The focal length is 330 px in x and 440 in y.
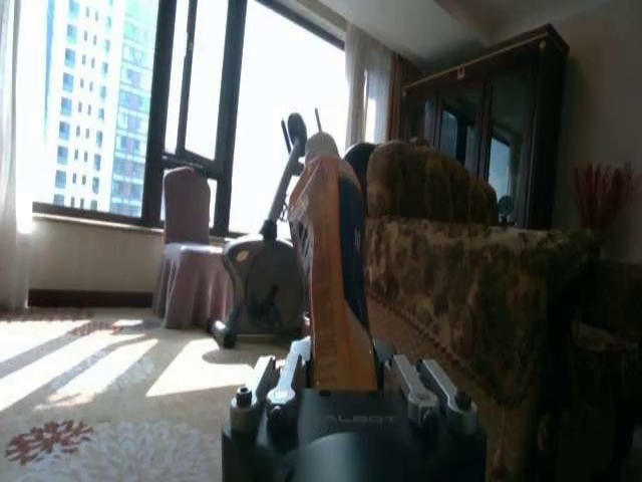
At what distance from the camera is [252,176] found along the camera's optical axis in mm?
3254

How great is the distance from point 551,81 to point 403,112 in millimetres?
1543

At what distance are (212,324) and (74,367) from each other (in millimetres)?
848

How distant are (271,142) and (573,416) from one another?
2.963 m

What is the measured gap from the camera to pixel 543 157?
264.7 centimetres

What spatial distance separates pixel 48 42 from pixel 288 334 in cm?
232.9

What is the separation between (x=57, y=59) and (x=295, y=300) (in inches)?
85.47

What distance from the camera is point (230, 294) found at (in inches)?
97.77

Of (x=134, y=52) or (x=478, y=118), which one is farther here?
(x=478, y=118)

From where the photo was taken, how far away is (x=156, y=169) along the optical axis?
276.3 centimetres

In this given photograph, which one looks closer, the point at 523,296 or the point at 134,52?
the point at 523,296

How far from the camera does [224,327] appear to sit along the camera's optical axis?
2.113m

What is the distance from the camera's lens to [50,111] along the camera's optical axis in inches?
92.74

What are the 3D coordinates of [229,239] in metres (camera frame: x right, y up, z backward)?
(-0.877, 0.035, -3.001)

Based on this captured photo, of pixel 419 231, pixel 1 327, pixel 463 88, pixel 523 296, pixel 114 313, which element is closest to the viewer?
pixel 523 296

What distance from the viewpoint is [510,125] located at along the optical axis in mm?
2813

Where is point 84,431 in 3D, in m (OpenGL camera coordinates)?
(-0.810, -0.473, -1.094)

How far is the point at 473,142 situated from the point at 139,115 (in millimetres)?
2948

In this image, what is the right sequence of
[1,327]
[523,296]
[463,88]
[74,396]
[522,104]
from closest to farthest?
1. [523,296]
2. [74,396]
3. [1,327]
4. [522,104]
5. [463,88]

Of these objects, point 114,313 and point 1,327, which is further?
point 114,313

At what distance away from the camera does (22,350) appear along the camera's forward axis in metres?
1.586

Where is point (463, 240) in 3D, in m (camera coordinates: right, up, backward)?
(0.390, 0.009, -0.912)

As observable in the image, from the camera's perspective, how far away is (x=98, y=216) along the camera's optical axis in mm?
2539
